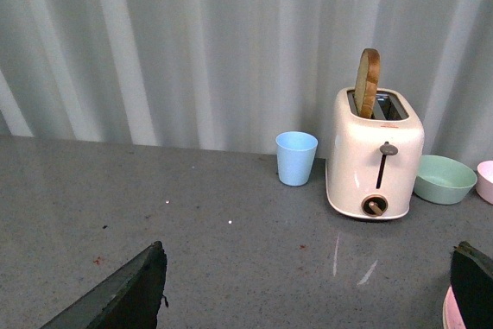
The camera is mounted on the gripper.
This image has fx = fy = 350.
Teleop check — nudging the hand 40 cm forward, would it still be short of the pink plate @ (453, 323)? no
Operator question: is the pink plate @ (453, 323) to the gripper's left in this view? no
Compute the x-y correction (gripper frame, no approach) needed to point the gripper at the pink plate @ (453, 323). right: 19.2 cm / down: 26.2 cm
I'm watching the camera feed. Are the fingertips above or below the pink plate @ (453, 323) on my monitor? above
